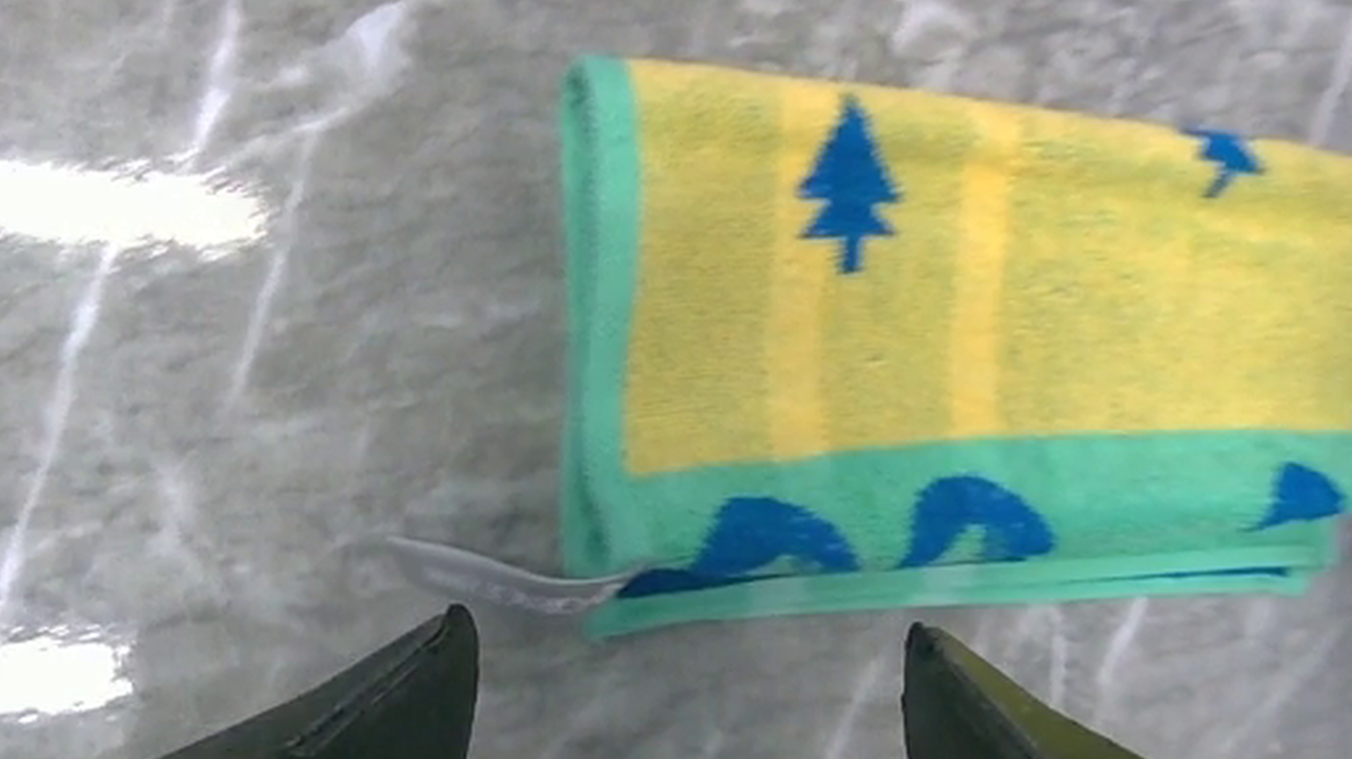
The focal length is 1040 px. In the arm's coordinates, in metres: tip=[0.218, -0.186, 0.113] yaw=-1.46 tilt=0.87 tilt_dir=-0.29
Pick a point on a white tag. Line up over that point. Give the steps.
White tag: pixel (454, 573)
Spot straight below the gripper: (523, 554)
Gap right in the image ≈ -0.016 m
Gap up in the image ≈ -0.003 m
Image right, in the arm's axes = (cos(yaw), sin(yaw)) = (cos(-1.46), sin(-1.46)) = (0.111, -0.994)
Image up, in the arm's axes = (-sin(yaw), cos(yaw)) = (0.994, 0.111)
Move = gap right × image right + gap up × image up = -0.016 × (0.111, -0.994) + (-0.003) × (0.994, 0.111) = (-0.005, 0.016) m
Goal = tip + move = (0.218, -0.186) + (-0.005, 0.016) = (0.213, -0.170) m
Distance to move = √((-0.005)² + 0.016²) = 0.017 m
Lined up already (within 0.02 m)? 0.017 < 0.02, so yes
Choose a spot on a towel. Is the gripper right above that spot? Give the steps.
Towel: pixel (918, 349)
Spot straight below the gripper: (523, 554)
Gap right in the image ≈ 0.094 m
Gap up in the image ≈ 0.050 m
Image right, in the arm's axes = (cos(yaw), sin(yaw)) = (cos(-1.46), sin(-1.46)) = (0.111, -0.994)
Image up, in the arm's axes = (-sin(yaw), cos(yaw)) = (0.994, 0.111)
Move = gap right × image right + gap up × image up = 0.094 × (0.111, -0.994) + 0.050 × (0.994, 0.111) = (0.060, -0.088) m
Goal = tip + move = (0.218, -0.186) + (0.060, -0.088) = (0.278, -0.274) m
Distance to move = √(0.060² + (-0.088)²) = 0.107 m
Lined up (within 0.02 m)? 0.107 ≥ 0.02, so no
